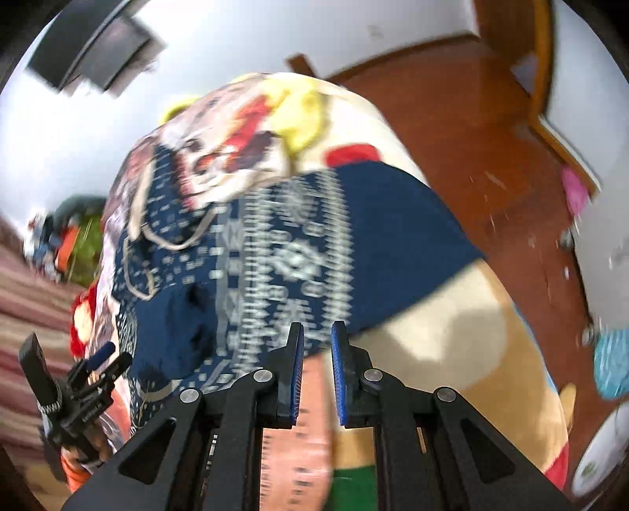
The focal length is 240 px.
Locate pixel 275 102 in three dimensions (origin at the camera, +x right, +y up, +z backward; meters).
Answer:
(-0.068, 0.269, -0.331)

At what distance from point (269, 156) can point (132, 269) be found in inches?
12.25

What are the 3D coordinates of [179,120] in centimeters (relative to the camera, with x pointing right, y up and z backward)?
(-40.5, 42.6, -52.9)

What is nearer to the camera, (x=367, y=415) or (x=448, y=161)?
(x=367, y=415)

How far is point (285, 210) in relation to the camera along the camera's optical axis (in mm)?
200

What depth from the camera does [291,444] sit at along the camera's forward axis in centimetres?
12.8

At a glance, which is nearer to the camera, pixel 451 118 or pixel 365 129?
pixel 365 129

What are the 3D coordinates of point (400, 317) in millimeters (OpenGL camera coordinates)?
(58, -37, -159)

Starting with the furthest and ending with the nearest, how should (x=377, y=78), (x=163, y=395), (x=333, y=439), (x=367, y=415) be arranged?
(x=377, y=78), (x=163, y=395), (x=333, y=439), (x=367, y=415)

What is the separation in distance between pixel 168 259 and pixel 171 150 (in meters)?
0.247

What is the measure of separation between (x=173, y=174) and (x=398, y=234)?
1.177 feet

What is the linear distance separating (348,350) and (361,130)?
0.351 metres

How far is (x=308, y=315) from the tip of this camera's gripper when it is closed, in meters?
0.041

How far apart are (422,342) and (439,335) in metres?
0.014

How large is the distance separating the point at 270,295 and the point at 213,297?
6.0 cm

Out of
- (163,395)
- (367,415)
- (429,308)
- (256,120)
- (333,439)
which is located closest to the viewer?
(367,415)

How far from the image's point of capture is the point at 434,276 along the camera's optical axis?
165 mm

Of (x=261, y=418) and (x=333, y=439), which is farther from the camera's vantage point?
(x=333, y=439)

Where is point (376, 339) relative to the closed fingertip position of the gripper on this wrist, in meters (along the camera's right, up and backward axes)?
(0.039, -0.014, -0.028)

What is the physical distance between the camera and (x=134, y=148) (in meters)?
0.561

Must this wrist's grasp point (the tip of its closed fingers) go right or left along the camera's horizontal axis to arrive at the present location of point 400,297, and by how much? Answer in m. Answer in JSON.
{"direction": "right", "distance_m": 0.057}

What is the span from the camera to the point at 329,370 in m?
0.153

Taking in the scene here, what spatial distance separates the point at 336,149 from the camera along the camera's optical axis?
12.81 inches

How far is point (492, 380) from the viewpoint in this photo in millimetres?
119

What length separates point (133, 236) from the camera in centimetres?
33.8

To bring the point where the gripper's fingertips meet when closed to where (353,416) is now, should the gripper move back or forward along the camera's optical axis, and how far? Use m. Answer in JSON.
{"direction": "back", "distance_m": 0.065}

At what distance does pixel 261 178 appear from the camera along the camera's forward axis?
9.94 inches
